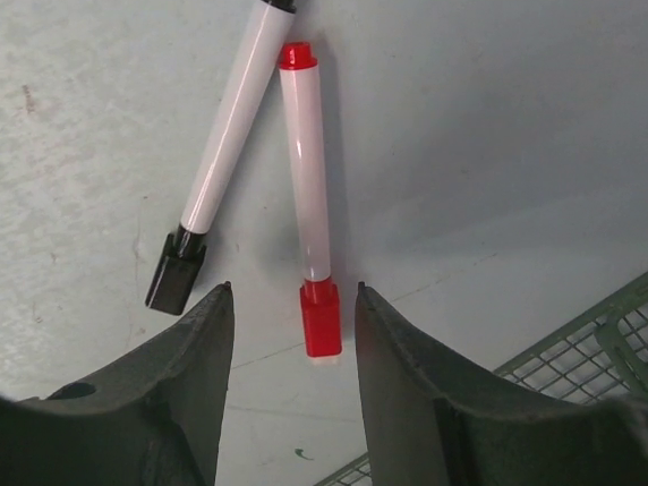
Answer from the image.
(1) Camera distance of the surface at (147, 288), in mm?
Solution: 166
(2) What's the straight distance from the surface at (75, 287) over to the surface at (493, 187), in mm?
Solution: 142
(3) How far is the surface at (482, 70) from the surface at (645, 148), in mm?
Solution: 59
(4) At what distance from the camera does the surface at (6, 334) appear, in mm?
Solution: 175
(5) What's the camera's distance to the surface at (75, 287), in mm?
Solution: 164
(6) I need to know: is the surface at (493, 187) nearer the camera than the surface at (482, 70) is? Reply YES or NO.
Solution: NO
(7) Are the camera and the surface at (290, 28) separated by more than 210 millimetres? Reply YES or NO.
Solution: NO
